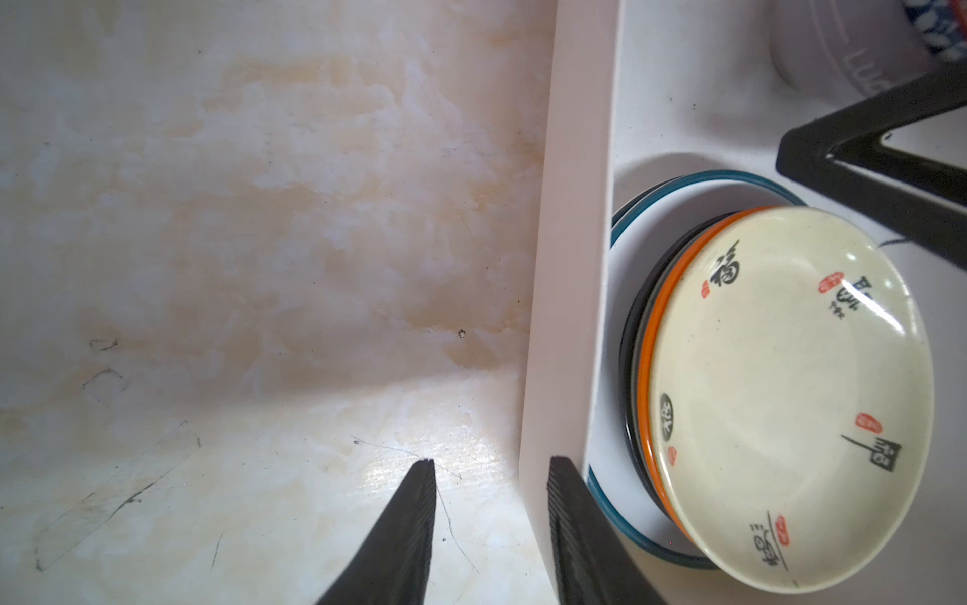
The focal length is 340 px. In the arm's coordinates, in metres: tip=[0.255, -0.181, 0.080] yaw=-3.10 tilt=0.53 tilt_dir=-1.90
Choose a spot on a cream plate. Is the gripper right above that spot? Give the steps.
Cream plate: at (790, 385)
Spot straight below the gripper: (454, 406)
Error right in the picture ~ 0.164 m
Error up in the picture ~ 0.007 m
Picture right, in the arm's axes = (cos(yaw), sin(yaw)) = (cos(-3.10), sin(-3.10)) = (-0.999, -0.042)
Picture up, in the arm's axes = (-sin(yaw), cos(yaw)) = (0.042, -0.999)
Move = error right * picture right + error up * picture up = 0.164 * (-0.999, -0.042) + 0.007 * (0.042, -0.999) = (-0.164, -0.014) m
Target = tip + move = (0.255, -0.181) + (-0.164, -0.014) = (0.091, -0.195) m
Length of the move = sqrt((-0.164)**2 + (-0.014)**2) = 0.165 m
Lined up (within 0.02 m)? 0.165 >= 0.02, so no
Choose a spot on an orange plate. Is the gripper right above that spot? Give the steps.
Orange plate: at (737, 217)
Spot straight below the gripper: (454, 406)
Error right in the picture ~ 0.118 m
Error up in the picture ~ 0.081 m
Picture right, in the arm's axes = (cos(yaw), sin(yaw)) = (cos(-3.10), sin(-3.10)) = (-0.999, -0.042)
Picture up, in the arm's axes = (-sin(yaw), cos(yaw)) = (0.042, -0.999)
Move = error right * picture right + error up * picture up = 0.118 * (-0.999, -0.042) + 0.081 * (0.042, -0.999) = (-0.114, -0.086) m
Target = tip + move = (0.255, -0.181) + (-0.114, -0.086) = (0.141, -0.267) m
Length of the move = sqrt((-0.114)**2 + (-0.086)**2) = 0.143 m
Lined up (within 0.02 m)? 0.143 >= 0.02, so no
